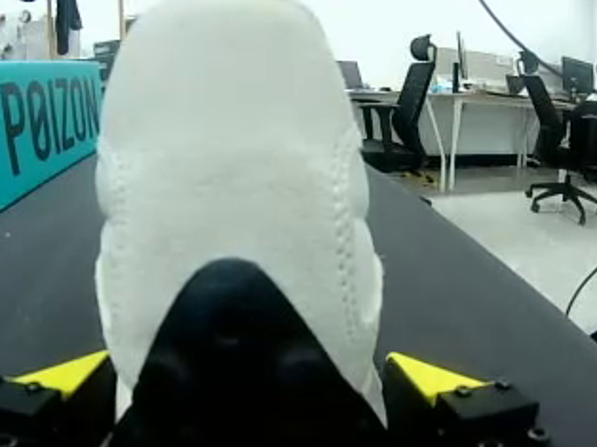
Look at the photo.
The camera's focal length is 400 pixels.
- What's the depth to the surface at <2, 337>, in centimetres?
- 14.6 cm
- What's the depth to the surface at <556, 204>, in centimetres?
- 262.0 cm
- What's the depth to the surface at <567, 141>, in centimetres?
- 228.7 cm
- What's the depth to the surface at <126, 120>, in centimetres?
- 6.2 cm
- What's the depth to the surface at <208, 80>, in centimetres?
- 6.1 cm
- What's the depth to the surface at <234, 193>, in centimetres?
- 6.3 cm
